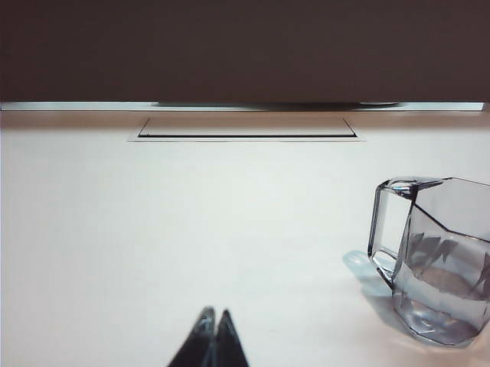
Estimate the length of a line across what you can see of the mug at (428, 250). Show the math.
True size: about 12.4 cm
Opposite edges: (428, 178), (428, 343)
Size in the image = 343 - 178 = 165 px
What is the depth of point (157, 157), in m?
0.528
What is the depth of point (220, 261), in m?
0.334
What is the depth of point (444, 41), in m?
0.630
